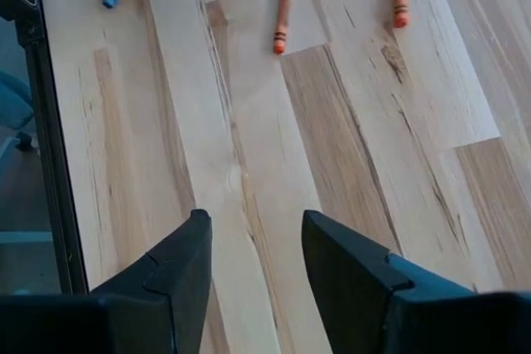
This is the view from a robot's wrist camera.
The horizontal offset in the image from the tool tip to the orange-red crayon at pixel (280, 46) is 1 inch to the right.
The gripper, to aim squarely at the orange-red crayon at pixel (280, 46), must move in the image up.
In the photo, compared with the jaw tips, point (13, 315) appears lower.
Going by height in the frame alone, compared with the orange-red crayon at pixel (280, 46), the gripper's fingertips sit lower.
